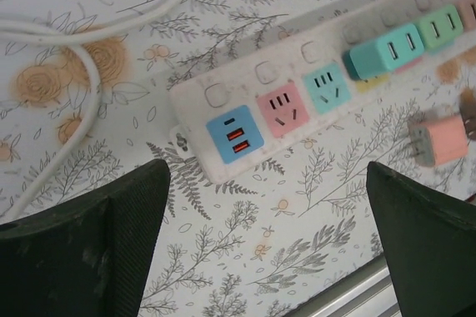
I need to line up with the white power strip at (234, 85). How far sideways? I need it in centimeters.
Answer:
left by 2.4 cm
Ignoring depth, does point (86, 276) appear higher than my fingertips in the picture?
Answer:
no
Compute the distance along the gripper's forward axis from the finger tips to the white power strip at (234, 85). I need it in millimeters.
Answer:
95 mm
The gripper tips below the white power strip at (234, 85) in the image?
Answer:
yes
